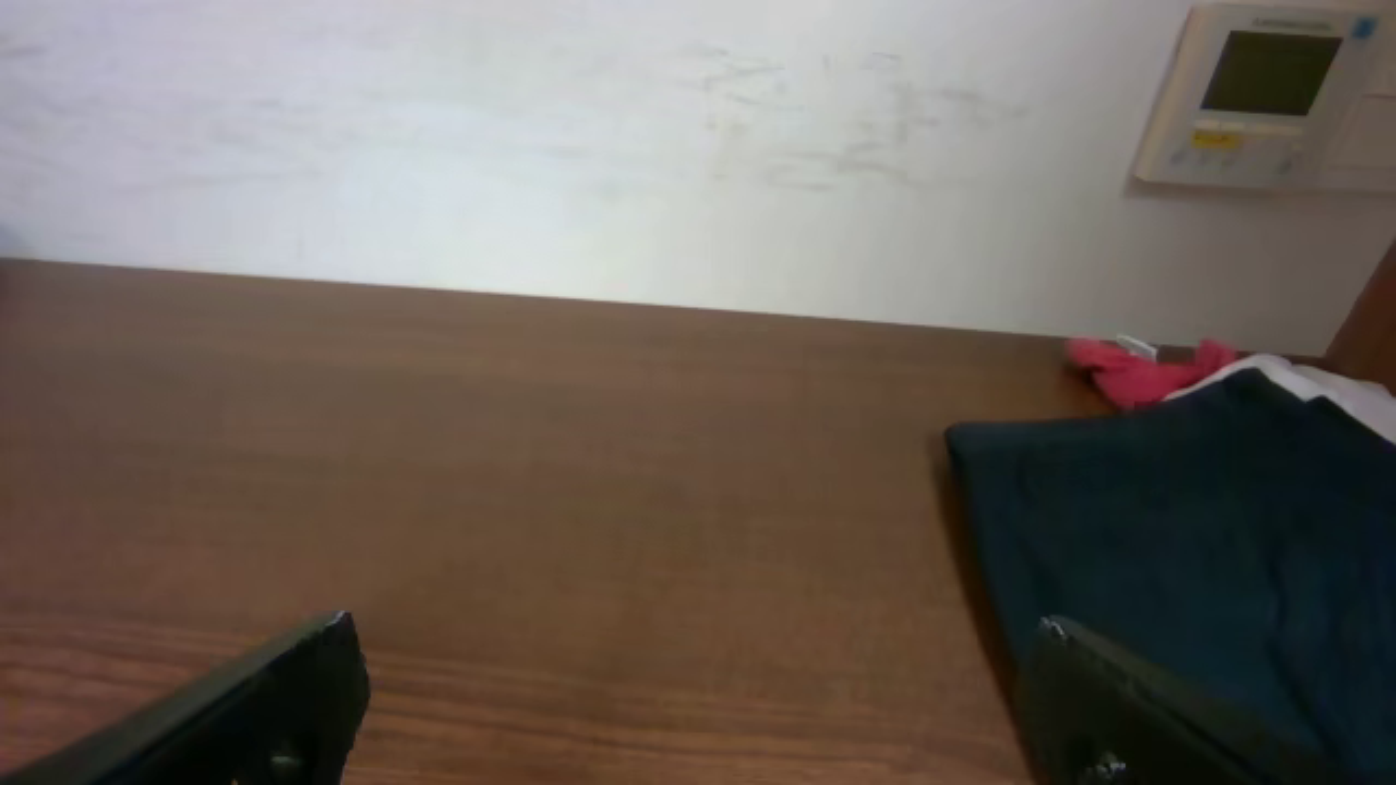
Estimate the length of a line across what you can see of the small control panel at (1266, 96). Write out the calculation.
Actual size ≈ 14.0 cm
Edges: (1166, 91), (1351, 102)
Apparent size = √((1351 - 1166)² + (102 - 91)²) = 185 px
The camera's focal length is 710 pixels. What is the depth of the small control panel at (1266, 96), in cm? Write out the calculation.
Depth = focal length · actual size / apparent size = 710 · 14.0 / 185 = 53.7 cm
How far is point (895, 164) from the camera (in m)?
0.563
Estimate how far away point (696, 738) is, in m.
0.268
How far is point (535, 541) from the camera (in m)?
0.356
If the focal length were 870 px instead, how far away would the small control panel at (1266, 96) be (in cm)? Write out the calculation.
Depth = focal length · actual size / apparent size = 870 · 14.0 / 185 = 65.8 cm
